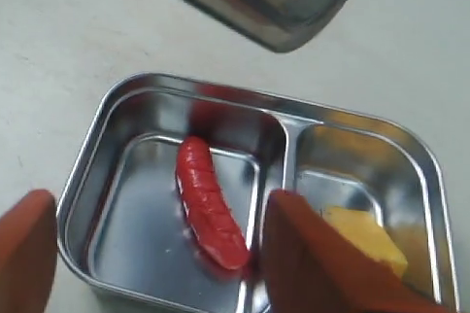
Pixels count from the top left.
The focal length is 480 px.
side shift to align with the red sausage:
right 37 mm
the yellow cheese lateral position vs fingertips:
right 126 mm
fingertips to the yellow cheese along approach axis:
166 mm
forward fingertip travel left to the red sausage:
163 mm
